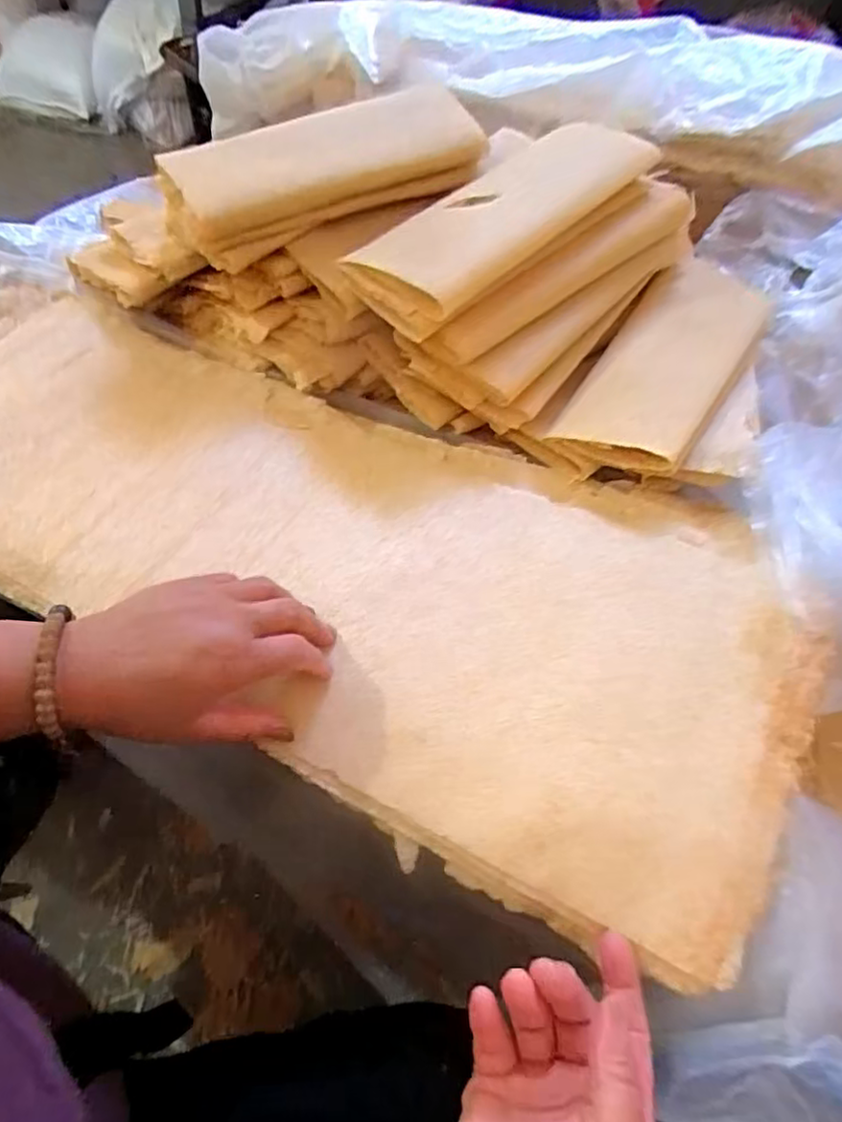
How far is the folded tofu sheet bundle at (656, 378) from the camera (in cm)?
55.4
